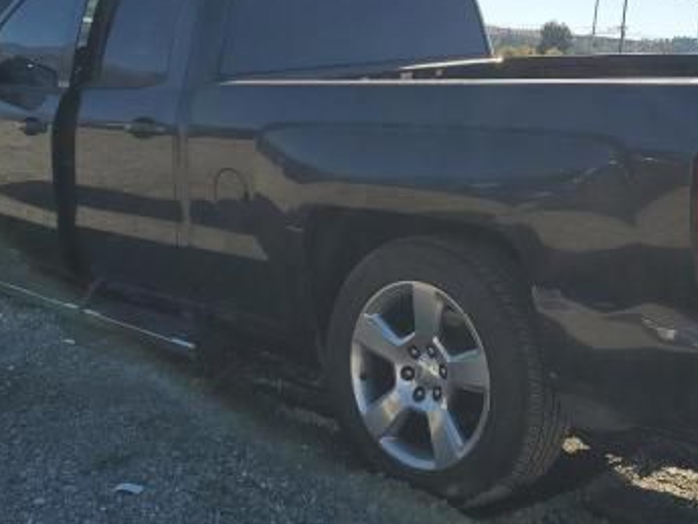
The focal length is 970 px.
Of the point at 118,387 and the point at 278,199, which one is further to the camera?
the point at 118,387

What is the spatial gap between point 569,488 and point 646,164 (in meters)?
1.34

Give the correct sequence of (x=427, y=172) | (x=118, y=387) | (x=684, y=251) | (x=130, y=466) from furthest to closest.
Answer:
1. (x=118, y=387)
2. (x=130, y=466)
3. (x=427, y=172)
4. (x=684, y=251)

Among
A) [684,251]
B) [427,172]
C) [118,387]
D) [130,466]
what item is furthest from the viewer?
[118,387]

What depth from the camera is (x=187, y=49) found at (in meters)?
4.04

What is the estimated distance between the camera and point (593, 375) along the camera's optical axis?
2821 mm

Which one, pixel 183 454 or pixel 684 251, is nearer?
pixel 684 251

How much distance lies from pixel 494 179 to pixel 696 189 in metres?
0.64

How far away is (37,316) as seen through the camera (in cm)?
546

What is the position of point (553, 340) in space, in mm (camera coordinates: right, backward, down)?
(606, -2896, 232)

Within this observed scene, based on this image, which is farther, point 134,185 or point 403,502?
point 134,185

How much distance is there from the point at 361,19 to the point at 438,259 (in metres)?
1.69

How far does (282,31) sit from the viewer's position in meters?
4.12

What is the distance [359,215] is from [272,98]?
57 cm

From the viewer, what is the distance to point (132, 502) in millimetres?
3406

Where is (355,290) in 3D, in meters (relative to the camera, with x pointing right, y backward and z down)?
(0.02, -3.45, 0.10)

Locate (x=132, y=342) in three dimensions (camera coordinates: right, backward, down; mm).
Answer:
(-1104, -5070, 408)

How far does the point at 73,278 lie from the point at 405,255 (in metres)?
2.34

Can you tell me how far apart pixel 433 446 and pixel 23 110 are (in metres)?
2.88

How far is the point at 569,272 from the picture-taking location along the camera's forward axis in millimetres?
2807

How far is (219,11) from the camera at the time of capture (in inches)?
157

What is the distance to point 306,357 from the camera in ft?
13.2

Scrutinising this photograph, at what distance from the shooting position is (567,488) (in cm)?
342
